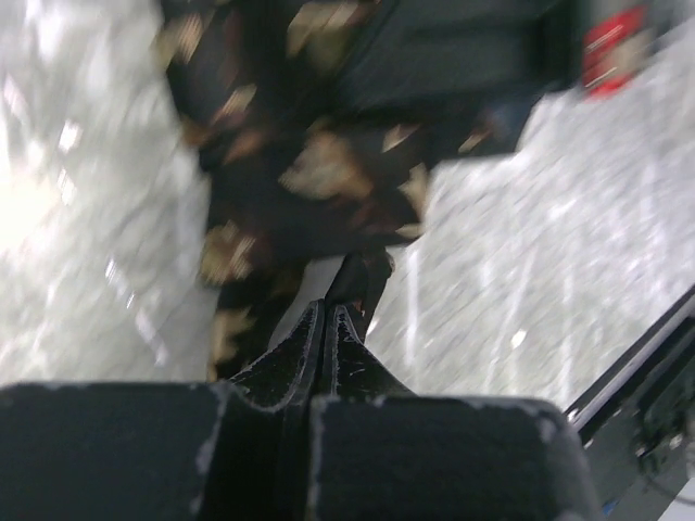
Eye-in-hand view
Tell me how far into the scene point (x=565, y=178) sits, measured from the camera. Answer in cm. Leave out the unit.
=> 26.5
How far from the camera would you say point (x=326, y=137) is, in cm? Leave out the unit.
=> 16.3
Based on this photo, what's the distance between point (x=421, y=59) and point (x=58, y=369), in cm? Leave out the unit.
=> 16.4
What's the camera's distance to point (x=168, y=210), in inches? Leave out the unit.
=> 6.2
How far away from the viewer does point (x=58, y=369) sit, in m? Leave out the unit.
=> 0.146
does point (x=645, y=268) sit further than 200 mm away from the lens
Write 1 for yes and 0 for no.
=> 1
